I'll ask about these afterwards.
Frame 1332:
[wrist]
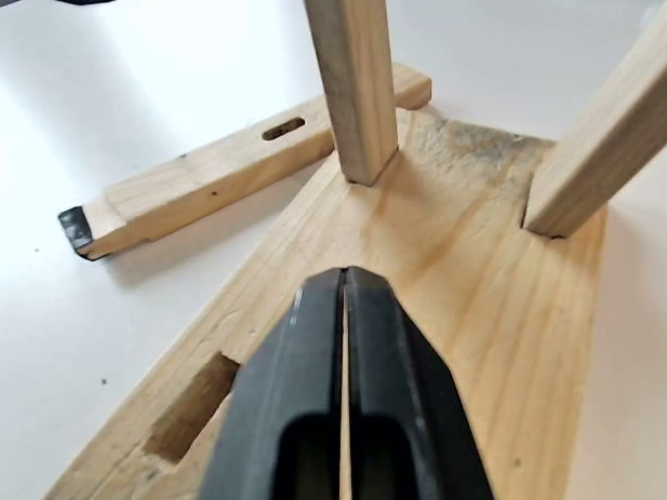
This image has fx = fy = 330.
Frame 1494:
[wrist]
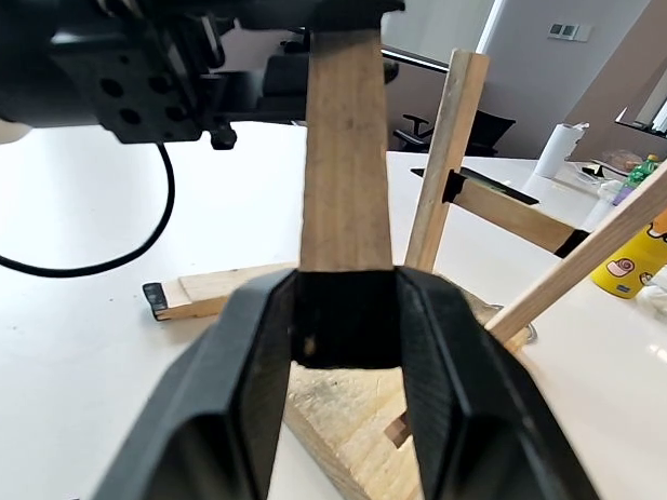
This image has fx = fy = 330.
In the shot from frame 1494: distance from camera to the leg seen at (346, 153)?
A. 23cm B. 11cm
B. 11cm
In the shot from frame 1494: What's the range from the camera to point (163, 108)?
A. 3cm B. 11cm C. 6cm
B. 11cm
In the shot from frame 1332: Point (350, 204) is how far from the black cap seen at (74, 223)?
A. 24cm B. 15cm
B. 15cm
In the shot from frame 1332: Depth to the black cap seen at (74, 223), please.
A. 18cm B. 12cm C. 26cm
A. 18cm
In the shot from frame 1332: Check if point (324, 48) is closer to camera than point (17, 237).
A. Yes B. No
A. Yes
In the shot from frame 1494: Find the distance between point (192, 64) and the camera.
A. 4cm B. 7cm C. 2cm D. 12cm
D. 12cm
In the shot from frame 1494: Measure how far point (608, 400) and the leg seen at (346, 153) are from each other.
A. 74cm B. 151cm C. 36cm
C. 36cm
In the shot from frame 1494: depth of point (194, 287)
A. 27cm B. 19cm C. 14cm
A. 27cm
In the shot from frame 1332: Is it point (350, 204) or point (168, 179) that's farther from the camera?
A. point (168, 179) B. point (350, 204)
A. point (168, 179)
